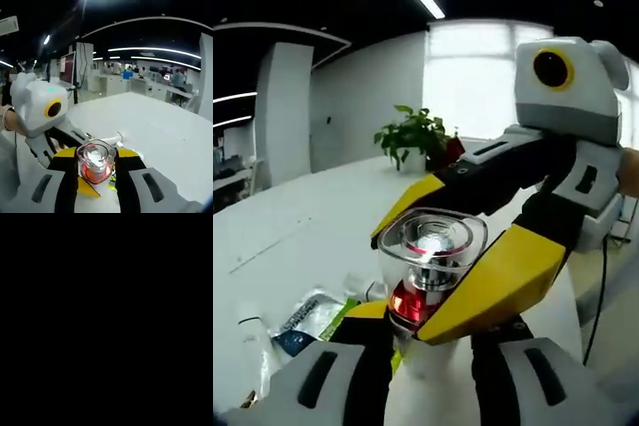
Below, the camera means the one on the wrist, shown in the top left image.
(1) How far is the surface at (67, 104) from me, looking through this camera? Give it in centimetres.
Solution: That's 13 cm.
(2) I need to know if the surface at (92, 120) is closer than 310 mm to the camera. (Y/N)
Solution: N
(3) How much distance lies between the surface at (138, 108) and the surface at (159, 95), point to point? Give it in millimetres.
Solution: Estimated: 1726 mm.
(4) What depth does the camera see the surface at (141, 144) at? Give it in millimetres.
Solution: That's 326 mm.
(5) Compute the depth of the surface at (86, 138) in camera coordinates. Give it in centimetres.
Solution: Around 16 cm.
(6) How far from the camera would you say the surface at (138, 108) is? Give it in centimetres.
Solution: The depth is 67 cm.
